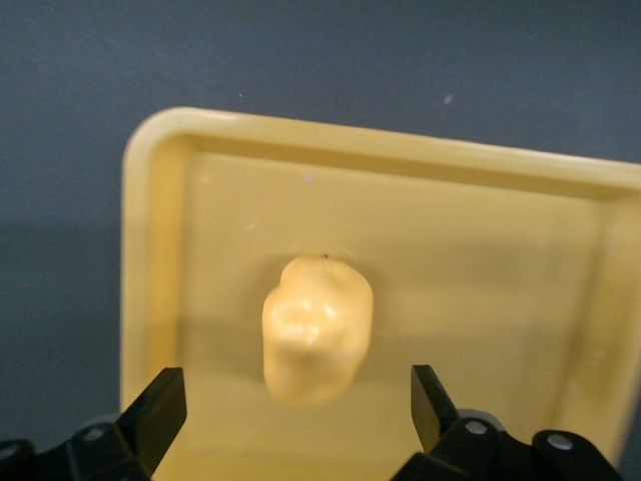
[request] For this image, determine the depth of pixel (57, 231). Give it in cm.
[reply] 25 cm
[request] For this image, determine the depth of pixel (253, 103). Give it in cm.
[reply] 24 cm
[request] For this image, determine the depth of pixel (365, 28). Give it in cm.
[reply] 23 cm
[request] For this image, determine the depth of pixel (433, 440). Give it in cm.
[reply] 12 cm
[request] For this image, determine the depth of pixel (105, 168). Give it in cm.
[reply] 24 cm
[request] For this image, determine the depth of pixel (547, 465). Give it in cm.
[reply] 9 cm
